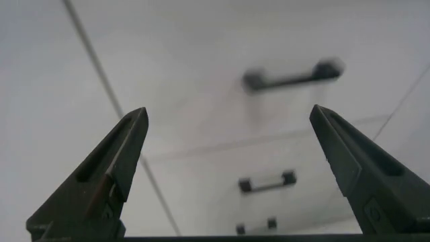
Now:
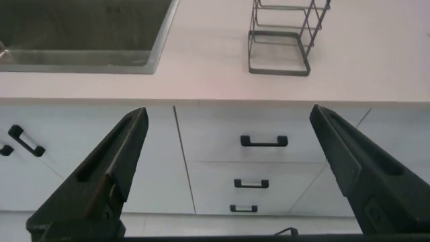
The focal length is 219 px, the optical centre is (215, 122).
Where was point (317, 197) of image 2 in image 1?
hidden
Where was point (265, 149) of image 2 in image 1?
[296, 92]
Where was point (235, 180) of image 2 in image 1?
[241, 181]
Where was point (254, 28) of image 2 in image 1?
out of view
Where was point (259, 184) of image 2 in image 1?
[280, 180]
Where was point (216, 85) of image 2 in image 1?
out of view
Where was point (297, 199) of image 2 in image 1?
[333, 196]
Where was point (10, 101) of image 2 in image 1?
out of view
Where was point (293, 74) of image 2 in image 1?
out of view
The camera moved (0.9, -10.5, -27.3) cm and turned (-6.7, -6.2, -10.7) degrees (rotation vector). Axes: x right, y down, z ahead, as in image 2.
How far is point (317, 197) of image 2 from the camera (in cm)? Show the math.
Match in image 1: hidden, so can't triangulate
Estimated depth ≈ 74.7 cm
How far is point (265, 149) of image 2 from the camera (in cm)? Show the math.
Match in image 1: (296, 92)
Lens distortion: small
Corrected for the turn = (296, 92) rotated by (6.7, 6.2, 10.7) degrees = (333, 82)
Parallax in x = 333 - 265 = 68 px
Pixels from centre = 333 - 215 = 118 px
Depth = (focal length · move right - pixels from centre · move ahead) / parallax = (219 · 0.9 - 118 · (-27.3)) / 68 = (197.1 - (-3221.4)) / 68 = 3418.5 / 68 = 50.3 cm
